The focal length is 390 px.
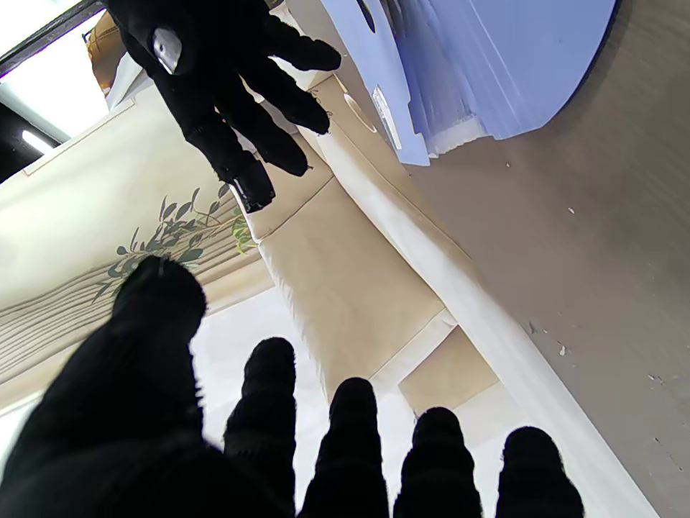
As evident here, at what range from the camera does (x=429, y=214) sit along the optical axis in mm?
666

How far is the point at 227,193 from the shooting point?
3.031 feet

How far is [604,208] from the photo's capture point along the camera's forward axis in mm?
210

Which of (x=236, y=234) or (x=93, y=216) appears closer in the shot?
(x=236, y=234)

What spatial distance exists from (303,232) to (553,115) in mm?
609

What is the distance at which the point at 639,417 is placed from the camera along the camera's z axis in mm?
303

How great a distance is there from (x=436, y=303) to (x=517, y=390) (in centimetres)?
16.2

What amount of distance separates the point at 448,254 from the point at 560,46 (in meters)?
0.47

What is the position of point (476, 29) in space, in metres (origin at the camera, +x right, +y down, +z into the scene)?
(0.072, -0.124, 0.214)

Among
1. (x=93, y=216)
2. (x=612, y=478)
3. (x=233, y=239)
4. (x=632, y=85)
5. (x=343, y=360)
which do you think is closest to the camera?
(x=632, y=85)

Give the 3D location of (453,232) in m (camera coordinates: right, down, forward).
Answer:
(0.164, -0.039, 0.587)

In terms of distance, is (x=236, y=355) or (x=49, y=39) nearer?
(x=236, y=355)

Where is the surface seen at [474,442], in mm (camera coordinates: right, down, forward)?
(156, 219, 461)

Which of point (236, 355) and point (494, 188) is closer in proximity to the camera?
point (494, 188)

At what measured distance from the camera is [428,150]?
296 millimetres

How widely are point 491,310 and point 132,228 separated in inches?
33.02

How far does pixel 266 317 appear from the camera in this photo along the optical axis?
0.66m

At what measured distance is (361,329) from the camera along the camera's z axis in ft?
1.94

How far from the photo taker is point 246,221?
0.85 m

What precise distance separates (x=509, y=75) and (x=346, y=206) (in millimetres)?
585

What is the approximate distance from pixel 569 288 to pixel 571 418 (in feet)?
0.75

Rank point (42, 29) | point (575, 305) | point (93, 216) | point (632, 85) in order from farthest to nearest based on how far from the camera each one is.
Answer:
point (42, 29) → point (93, 216) → point (575, 305) → point (632, 85)

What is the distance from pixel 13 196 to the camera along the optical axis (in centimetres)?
118.0
